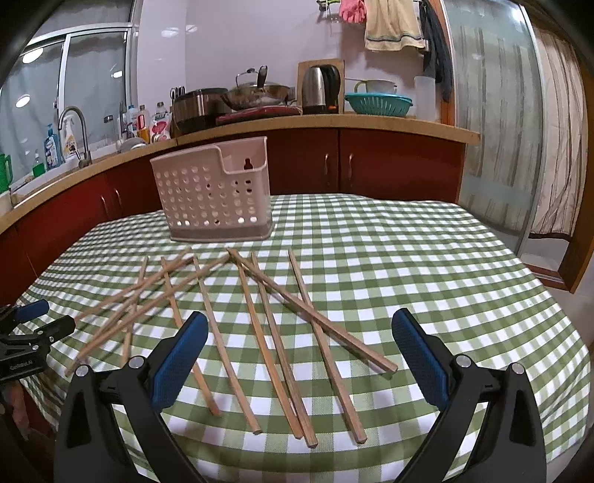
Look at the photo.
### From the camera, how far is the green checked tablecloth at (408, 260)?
roughly 270 mm

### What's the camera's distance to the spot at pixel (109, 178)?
roughly 585 mm

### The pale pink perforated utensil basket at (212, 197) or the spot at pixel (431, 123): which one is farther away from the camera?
the spot at pixel (431, 123)

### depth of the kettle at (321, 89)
roughly 703 mm

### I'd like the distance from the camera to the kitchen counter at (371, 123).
roughly 525 mm

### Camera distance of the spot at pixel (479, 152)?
roughly 960 mm

